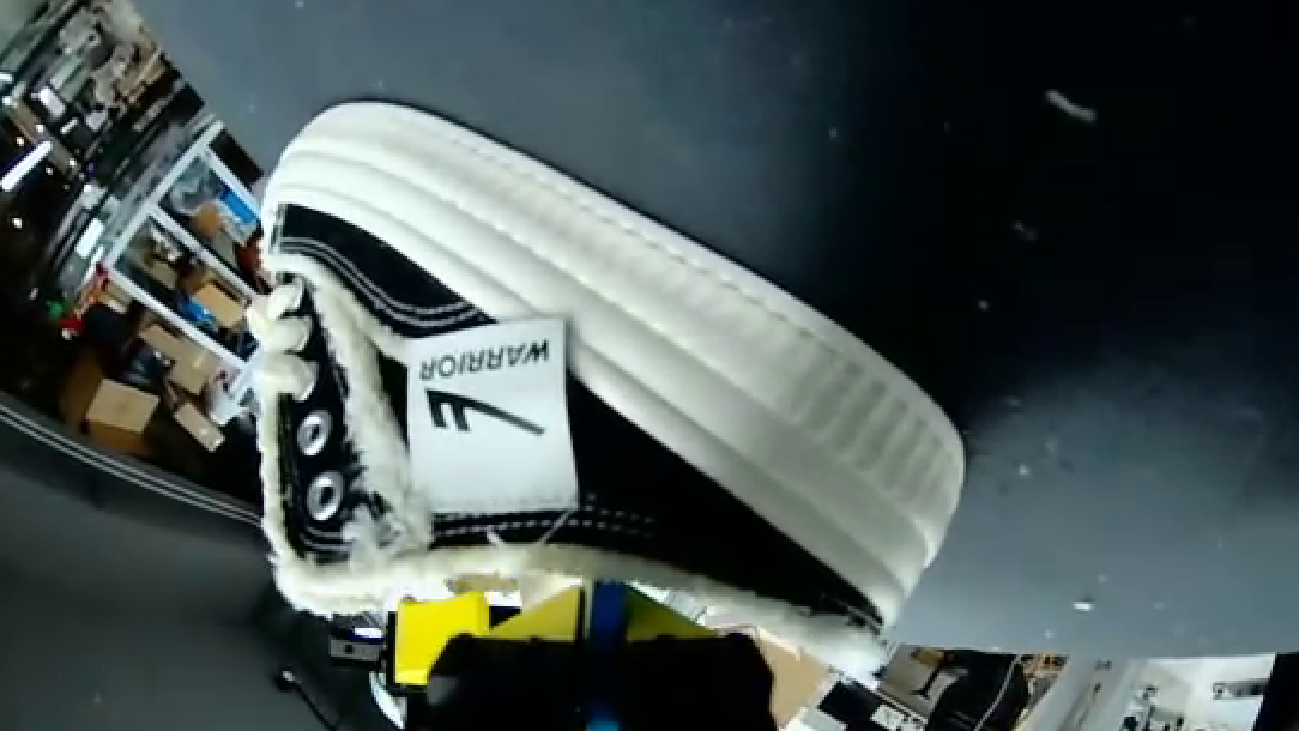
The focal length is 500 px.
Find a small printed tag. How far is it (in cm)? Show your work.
Pixel: (490, 427)
Endpoints: (482, 326), (497, 512)
Span in the image = sqrt((497 - 482)^2 + (512 - 326)^2) = 187 px
Actual span: about 3.5 cm
Depth = focal length * actual span / span in the image = 500 * 3.5 / 187 = 9.4 cm
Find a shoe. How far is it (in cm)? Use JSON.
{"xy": [756, 470], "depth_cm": 8.0}
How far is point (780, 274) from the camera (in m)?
0.083
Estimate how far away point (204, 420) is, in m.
2.297
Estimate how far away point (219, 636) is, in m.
2.719
